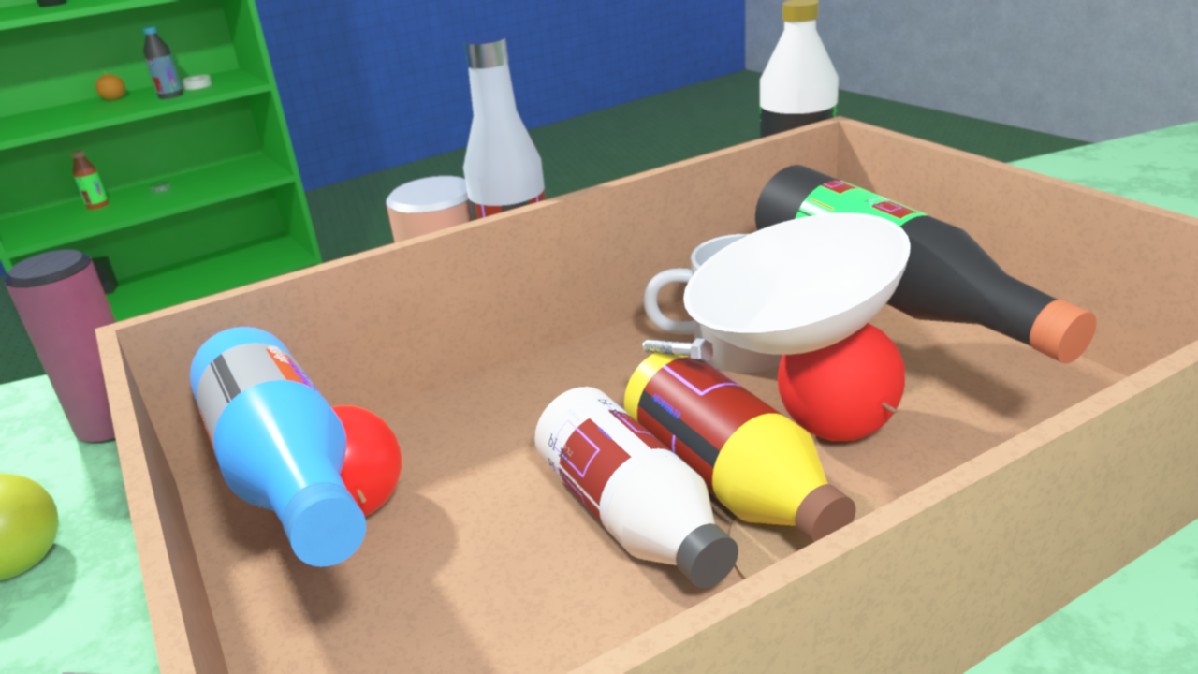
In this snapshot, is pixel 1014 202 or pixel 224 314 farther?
pixel 1014 202

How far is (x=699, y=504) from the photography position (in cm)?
47.5

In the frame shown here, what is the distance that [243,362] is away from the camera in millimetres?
488

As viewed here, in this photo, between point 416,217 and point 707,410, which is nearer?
point 707,410

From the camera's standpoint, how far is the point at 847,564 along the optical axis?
13.30 inches

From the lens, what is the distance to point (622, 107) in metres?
4.548

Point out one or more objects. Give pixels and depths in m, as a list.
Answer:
- bolt (682, 349): 0.547 m

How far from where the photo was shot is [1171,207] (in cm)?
85.4

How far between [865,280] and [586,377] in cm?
22.2

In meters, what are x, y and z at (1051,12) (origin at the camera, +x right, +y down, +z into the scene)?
(1.745, -1.250, 3.497)

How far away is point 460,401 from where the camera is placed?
2.173ft

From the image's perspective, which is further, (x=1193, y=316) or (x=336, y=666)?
(x=1193, y=316)

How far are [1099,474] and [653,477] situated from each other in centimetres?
21.0

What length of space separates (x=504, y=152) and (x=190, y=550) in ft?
1.132

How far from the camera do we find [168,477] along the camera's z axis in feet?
1.771

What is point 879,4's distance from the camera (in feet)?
13.554

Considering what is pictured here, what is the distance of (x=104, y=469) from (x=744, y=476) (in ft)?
1.466

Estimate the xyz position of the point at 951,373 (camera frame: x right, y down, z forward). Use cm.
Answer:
(24.8, 2.6, 63.8)
